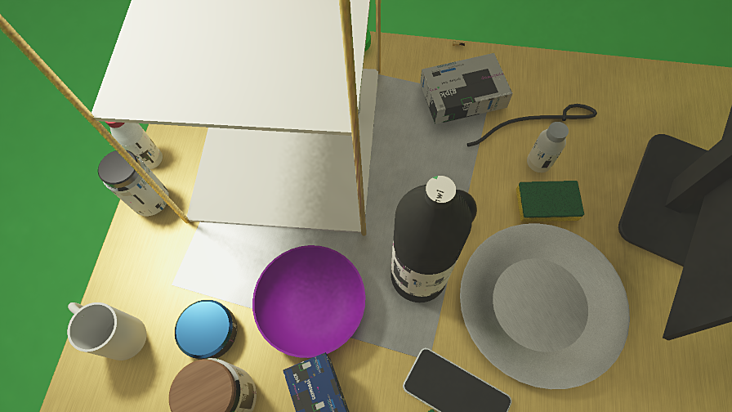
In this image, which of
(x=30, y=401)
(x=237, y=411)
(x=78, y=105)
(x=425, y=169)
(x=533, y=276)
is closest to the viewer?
(x=78, y=105)

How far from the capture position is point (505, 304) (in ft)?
2.51

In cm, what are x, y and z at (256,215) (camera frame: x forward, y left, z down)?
(82.9, 18.0, 1.5)

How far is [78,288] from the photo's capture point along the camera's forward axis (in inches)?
58.02

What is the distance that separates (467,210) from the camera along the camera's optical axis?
0.57 m

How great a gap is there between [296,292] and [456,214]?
1.120ft

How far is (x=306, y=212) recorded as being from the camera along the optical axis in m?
0.83

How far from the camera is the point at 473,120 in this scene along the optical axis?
0.90 meters

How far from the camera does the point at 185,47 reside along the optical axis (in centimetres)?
59.0

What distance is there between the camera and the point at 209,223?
2.731 feet

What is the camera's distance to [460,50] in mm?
965

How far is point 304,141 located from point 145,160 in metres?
0.27

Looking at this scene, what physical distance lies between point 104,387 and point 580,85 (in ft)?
3.07

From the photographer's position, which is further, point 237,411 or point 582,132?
point 582,132

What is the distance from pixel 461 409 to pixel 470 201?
0.985 ft

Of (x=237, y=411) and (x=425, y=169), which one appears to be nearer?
(x=237, y=411)

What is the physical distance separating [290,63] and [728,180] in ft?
2.02

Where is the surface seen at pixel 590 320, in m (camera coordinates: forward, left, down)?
(0.750, -0.334, 0.170)

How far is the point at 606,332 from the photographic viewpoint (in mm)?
735

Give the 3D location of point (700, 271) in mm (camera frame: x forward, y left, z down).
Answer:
(654, -435, 86)

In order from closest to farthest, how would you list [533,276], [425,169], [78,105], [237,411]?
[78,105] < [237,411] < [533,276] < [425,169]

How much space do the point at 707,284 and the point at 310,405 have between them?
52.0cm

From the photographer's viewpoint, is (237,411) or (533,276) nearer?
(237,411)
